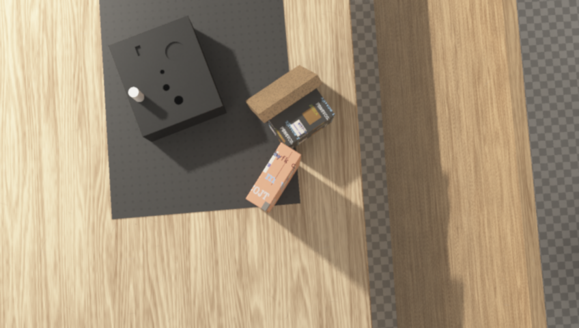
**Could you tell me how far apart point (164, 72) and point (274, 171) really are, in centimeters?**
29.0 centimeters.

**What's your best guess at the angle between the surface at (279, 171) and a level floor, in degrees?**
0°.

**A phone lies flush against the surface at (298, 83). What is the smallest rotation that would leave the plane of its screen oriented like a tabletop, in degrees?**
63°.

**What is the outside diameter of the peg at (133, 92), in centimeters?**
1.6 centimeters.

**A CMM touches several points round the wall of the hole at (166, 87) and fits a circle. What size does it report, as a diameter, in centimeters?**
1.2 centimeters.

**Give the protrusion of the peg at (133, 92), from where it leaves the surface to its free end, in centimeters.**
4.1 centimeters.

